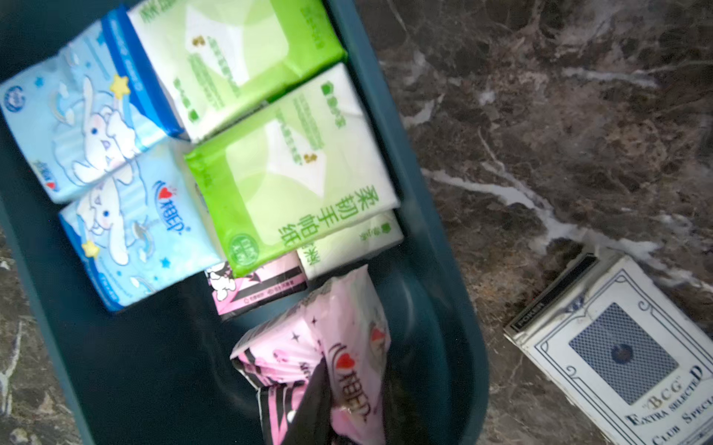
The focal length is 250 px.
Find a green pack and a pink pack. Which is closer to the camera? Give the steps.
Green pack: pixel (290, 173), depth ≈ 9.4 cm
Pink pack: pixel (278, 279), depth ≈ 13.0 cm
Comparison: 9.4 < 13.0
Closer: green pack
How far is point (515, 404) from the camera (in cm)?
14.6
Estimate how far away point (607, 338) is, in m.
0.121
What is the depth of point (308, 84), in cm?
9.1
